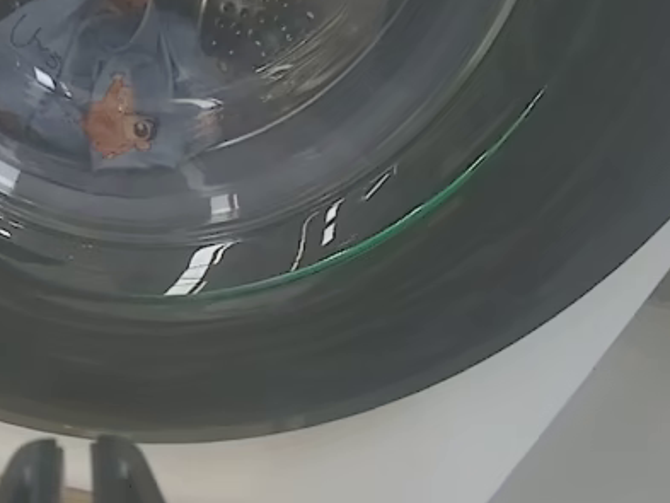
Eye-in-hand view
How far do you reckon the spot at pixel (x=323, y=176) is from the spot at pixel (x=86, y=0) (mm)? 164 mm
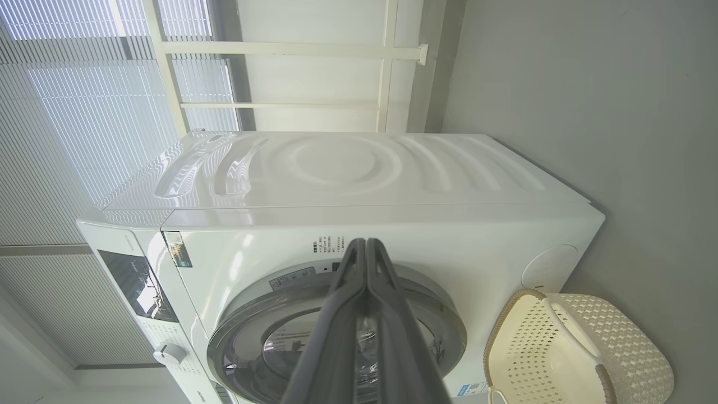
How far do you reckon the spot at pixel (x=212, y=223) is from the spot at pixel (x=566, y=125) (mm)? 693 mm
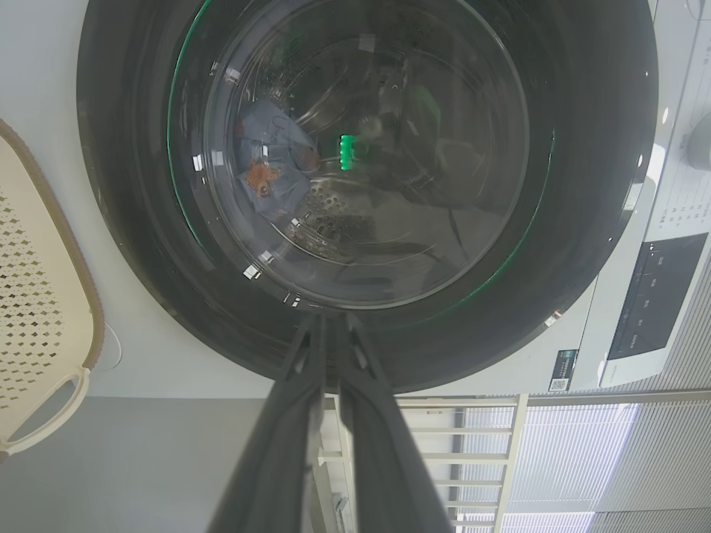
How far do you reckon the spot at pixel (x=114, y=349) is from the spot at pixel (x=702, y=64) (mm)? 719 mm
